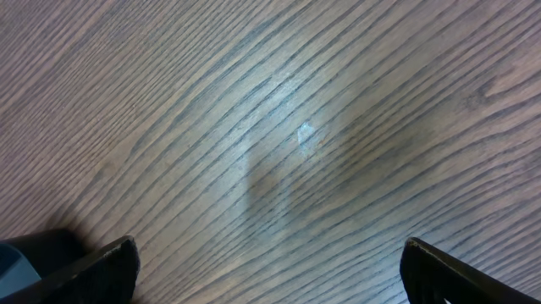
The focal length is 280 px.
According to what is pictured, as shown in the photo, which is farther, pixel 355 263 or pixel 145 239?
pixel 145 239

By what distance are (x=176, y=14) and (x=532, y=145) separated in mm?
241

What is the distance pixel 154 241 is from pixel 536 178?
0.26 m

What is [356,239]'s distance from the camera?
18.5 centimetres

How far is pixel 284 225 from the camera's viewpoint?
0.633 ft

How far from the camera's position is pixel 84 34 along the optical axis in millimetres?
204

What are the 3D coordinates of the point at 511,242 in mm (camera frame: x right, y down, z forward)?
(149, 56, 169)

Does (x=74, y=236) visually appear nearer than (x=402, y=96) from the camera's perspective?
No

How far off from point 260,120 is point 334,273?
0.385 ft

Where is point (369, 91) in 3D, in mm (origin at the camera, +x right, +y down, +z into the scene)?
(63, -38, 174)

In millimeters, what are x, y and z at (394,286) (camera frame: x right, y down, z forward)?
(84, 91, 184)

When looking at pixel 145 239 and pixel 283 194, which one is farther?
pixel 145 239

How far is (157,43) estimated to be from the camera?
195 millimetres

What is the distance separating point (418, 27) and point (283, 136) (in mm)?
106

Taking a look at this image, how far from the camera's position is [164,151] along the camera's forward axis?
202 mm

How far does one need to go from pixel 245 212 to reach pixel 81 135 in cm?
14.4

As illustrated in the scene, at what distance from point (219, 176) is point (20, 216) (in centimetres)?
18.6

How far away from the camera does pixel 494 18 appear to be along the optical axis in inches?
6.24

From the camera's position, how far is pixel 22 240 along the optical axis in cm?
19.1

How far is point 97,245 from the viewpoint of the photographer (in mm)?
222

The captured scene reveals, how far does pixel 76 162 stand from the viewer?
0.22 metres
